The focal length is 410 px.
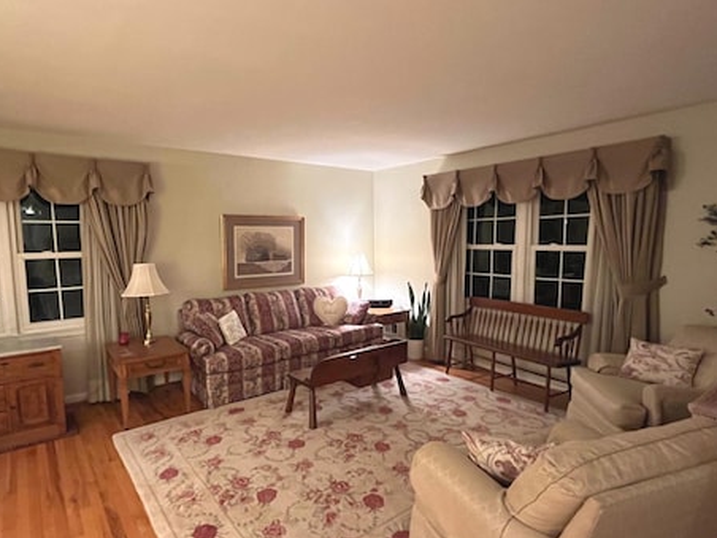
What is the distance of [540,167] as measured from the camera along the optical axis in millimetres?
4215

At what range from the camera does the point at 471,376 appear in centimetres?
473

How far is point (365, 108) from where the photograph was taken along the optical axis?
3140 millimetres

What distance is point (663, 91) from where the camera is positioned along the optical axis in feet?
9.97

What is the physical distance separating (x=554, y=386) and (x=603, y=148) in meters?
2.33

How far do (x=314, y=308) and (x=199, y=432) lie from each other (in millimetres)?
2067

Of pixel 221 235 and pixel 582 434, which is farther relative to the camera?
pixel 221 235

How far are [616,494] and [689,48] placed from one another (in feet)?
7.50

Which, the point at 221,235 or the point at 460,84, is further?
the point at 221,235

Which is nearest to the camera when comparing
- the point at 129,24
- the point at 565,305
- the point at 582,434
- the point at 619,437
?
the point at 619,437

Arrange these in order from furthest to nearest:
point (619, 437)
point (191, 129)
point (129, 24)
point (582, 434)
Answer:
point (191, 129) → point (582, 434) → point (129, 24) → point (619, 437)

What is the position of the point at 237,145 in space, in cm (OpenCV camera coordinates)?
(-127, -127, 419)

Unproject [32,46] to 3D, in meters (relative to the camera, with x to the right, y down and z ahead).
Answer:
(-1.62, -1.10, 1.92)

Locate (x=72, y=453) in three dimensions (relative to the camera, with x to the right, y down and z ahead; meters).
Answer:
(-2.14, 1.37, 2.87)

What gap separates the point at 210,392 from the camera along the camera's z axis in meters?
3.67

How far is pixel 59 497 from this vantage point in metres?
2.36

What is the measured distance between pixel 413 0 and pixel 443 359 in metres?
4.20

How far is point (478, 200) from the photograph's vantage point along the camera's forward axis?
4745mm

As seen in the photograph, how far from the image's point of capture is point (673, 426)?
5.20 feet

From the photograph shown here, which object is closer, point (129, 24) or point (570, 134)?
point (129, 24)

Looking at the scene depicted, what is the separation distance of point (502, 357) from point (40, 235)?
4.96 metres

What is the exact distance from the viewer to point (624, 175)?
373 cm

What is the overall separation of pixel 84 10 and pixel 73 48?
0.42 meters
